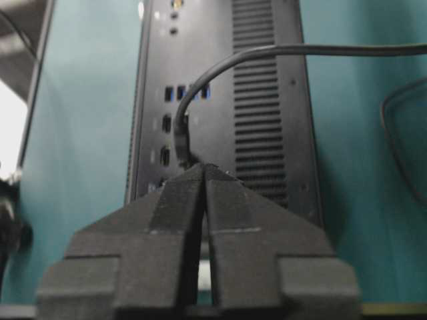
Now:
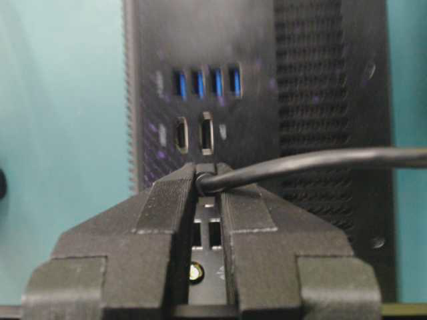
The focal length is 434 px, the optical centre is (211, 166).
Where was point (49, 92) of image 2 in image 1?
[80, 164]
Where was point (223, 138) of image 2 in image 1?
[196, 124]
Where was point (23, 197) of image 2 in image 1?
[44, 248]
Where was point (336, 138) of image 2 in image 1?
[274, 122]
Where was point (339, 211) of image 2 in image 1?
[276, 169]
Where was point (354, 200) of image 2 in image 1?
[287, 161]
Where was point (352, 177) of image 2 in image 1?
[285, 146]
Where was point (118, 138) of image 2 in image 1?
hidden
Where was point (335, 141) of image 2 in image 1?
[273, 124]
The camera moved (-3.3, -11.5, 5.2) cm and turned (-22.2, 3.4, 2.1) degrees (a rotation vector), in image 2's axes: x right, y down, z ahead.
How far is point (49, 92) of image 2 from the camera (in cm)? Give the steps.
Same point in image 1: (80, 164)
Lens distortion: small
With the camera's turn undone = (80, 164) rotated by (22.2, -3.4, -2.1) degrees = (36, -9)
Shift in y = -9 - 92 = -101 px
Pixels from centre = -9 - 166 = -175 px
Depth = (focal length * move down - pixels from centre * move ahead) / shift = (434 * (-11.5) - (-175) * 5.2) / (-101) = (-4991 - (-910)) / (-101) = -4081 / (-101) = 40.4 cm
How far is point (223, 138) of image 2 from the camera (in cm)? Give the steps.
Same point in image 1: (196, 124)
Lens distortion: small
With the camera's turn undone = (196, 124) rotated by (22.2, -3.4, -2.1) degrees = (161, -62)
Shift in y = -62 - 138 = -200 px
Pixels from centre = -62 - 166 = -228 px
Depth = (focal length * move down - pixels from centre * move ahead) / shift = (434 * (-11.5) - (-228) * 5.2) / (-200) = (-4991 - (-1185.6)) / (-200) = -3805.4 / (-200) = 19.0 cm
